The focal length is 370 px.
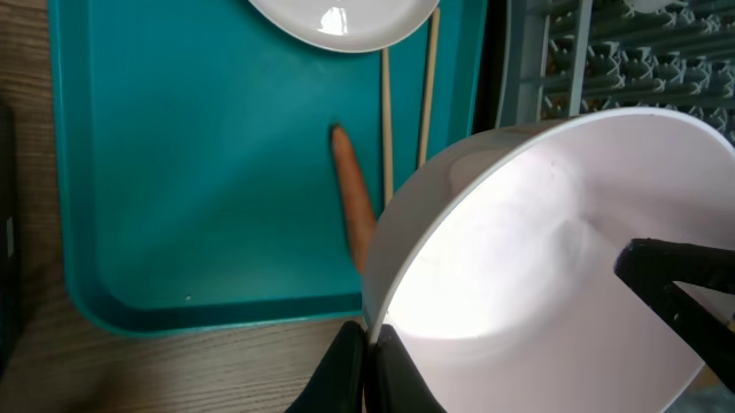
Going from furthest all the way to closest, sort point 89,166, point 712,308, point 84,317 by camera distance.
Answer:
point 84,317 > point 89,166 > point 712,308

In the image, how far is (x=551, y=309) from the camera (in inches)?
5.71

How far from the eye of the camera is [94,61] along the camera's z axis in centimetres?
23.1

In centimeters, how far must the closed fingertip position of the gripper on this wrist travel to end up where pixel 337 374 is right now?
3.0

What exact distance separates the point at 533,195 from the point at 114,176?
0.257 m

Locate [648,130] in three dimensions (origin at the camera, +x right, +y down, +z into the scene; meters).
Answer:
(0.068, -0.019, 0.090)

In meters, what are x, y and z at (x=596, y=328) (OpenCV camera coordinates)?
(0.084, 0.045, 0.137)

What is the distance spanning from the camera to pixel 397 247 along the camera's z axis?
87 millimetres

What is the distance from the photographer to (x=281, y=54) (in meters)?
0.273

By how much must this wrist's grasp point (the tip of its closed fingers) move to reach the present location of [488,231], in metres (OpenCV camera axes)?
(0.043, -0.025, 0.034)

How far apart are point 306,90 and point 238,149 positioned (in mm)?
68

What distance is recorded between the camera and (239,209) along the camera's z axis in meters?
0.282

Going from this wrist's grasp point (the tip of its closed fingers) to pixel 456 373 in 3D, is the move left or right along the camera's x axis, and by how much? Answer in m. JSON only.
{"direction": "right", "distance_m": 0.034}

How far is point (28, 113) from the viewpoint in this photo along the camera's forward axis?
226mm

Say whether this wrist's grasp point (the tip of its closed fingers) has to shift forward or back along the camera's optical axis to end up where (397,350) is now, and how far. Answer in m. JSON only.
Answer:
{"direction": "back", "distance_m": 0.019}

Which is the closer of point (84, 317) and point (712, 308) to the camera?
point (712, 308)

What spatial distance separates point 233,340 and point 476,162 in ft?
0.937

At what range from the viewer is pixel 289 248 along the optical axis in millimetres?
303

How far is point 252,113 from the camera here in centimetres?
27.3

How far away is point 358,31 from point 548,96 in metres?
0.155

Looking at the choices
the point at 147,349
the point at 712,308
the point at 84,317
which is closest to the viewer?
the point at 712,308

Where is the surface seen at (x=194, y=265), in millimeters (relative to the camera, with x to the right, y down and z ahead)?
(-130, 43, 278)

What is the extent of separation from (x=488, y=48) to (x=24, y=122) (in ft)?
1.131

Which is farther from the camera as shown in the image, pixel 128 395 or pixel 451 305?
pixel 128 395

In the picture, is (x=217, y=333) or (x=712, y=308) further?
(x=217, y=333)

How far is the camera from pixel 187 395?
0.976ft

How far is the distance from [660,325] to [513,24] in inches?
10.23
